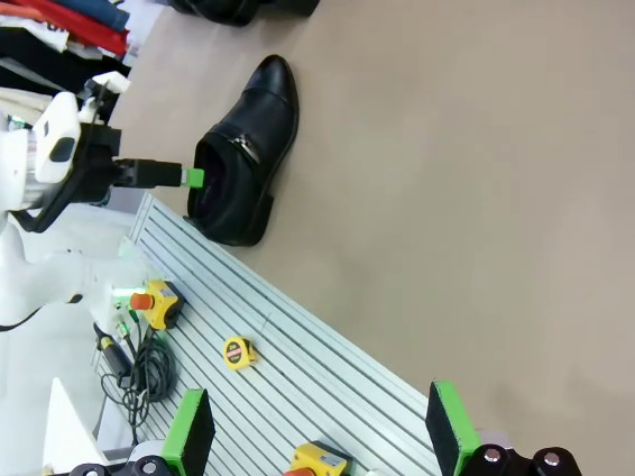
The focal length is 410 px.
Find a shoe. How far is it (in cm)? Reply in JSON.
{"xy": [241, 152], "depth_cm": 46.7}
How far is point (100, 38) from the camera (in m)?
1.33
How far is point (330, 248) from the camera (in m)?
0.47
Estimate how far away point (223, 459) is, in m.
0.74
